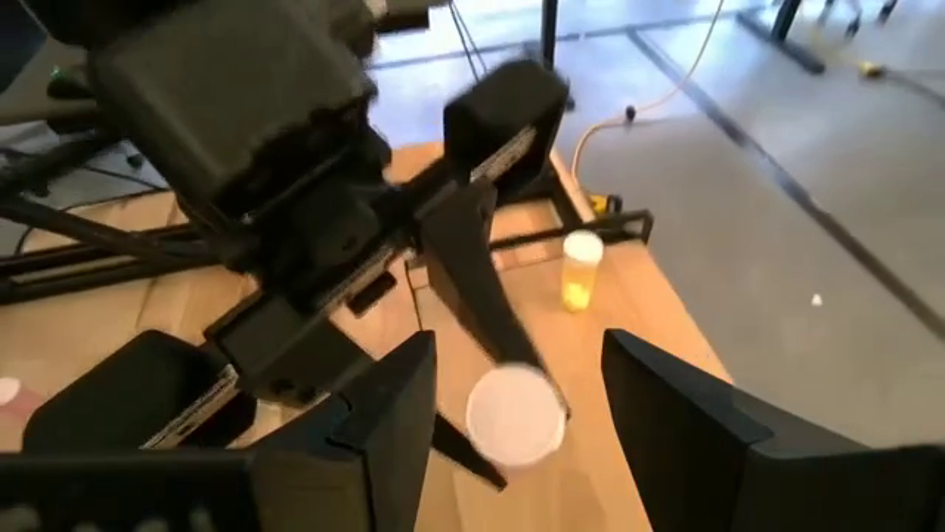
What's the depth of the yellow bottle near <579, 269> in this frame? Use a full sentence.
In this image, the depth of the yellow bottle near <579, 269> is roughly 13.1 in.
How far should the jaws open to grab the yellow bottle near <579, 269>? Use a full sentence.
The width of the yellow bottle near <579, 269> is 1.0 in.
How much distance separates the camera from the cap near <516, 410>? Use a full sentence.
The photo places the cap near <516, 410> at a depth of 5.1 in.
